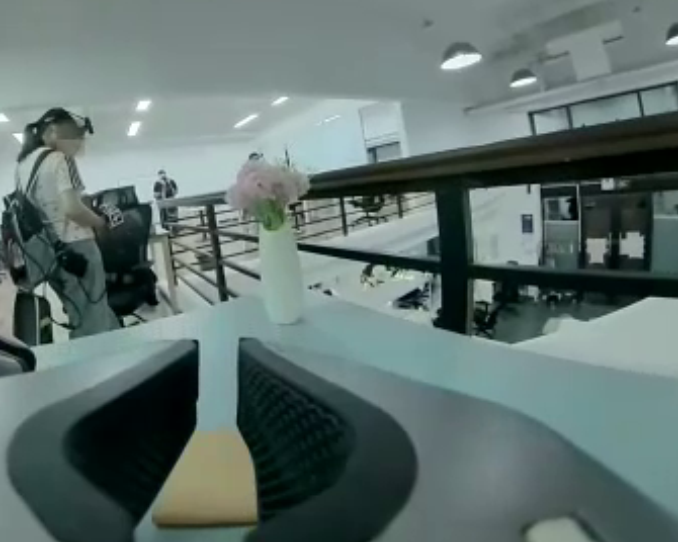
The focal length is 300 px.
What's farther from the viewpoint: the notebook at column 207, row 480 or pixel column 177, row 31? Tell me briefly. Pixel column 177, row 31 is the farther one.
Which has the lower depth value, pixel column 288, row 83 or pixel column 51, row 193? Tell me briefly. Pretty sure it's pixel column 51, row 193.
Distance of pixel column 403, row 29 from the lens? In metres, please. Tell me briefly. Maybe 4.18 m.
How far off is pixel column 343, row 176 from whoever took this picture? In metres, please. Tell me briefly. Maybe 0.76 m.
